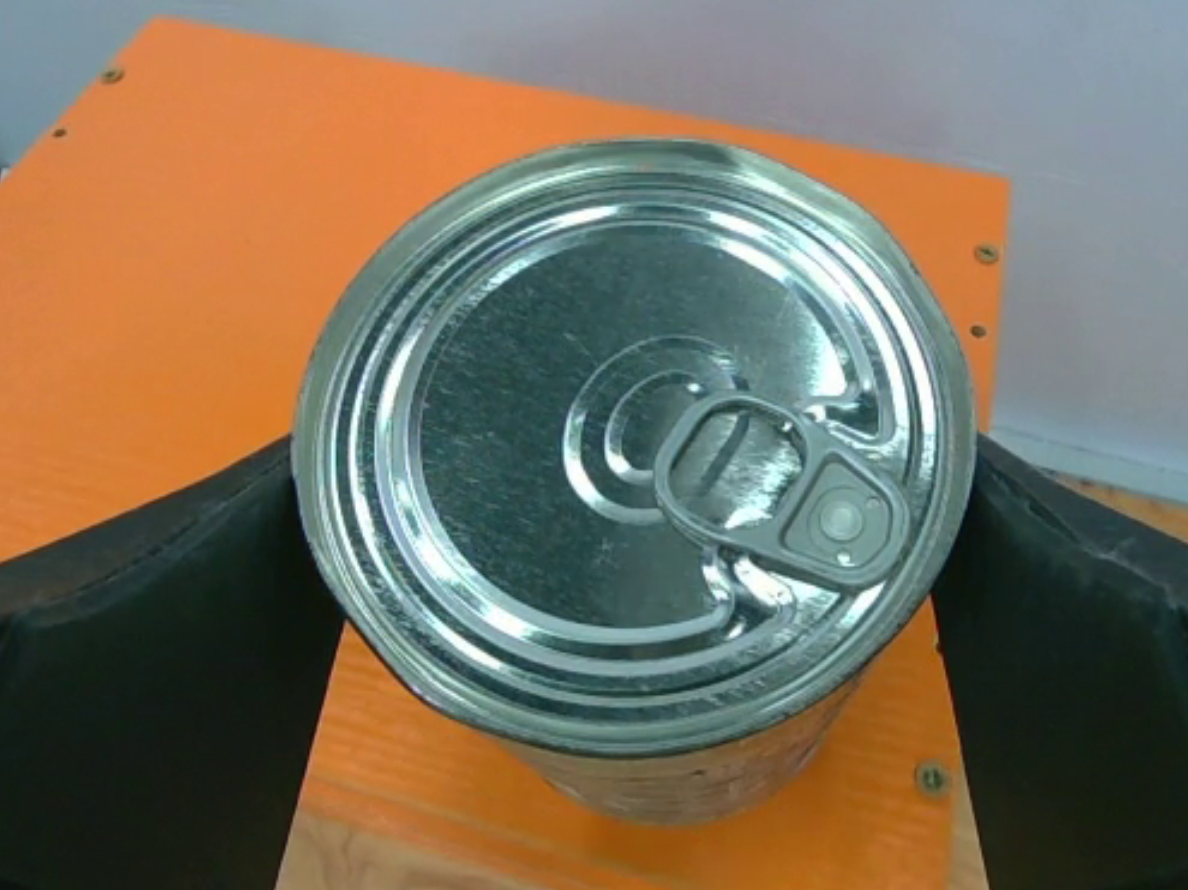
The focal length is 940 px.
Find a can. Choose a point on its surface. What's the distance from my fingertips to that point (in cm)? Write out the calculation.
Where the fingertips would meet: pixel (643, 433), depth ≈ 14.9 cm
Can: pixel (634, 435), depth ≈ 11.3 cm
Ahead = object depth − fingertip depth = 11.3 − 14.9 = -3.6 cm
Right of the fingertips ≈ 0.0 cm
Down from the fingertips ≈ -0.4 cm
Distance = √(ahead² + right² + down²) = √((-3.6)² + 0.0² + (-0.4)²) = 3.6 cm
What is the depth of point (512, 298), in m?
0.122
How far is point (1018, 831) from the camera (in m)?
0.101
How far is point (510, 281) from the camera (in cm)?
12.3
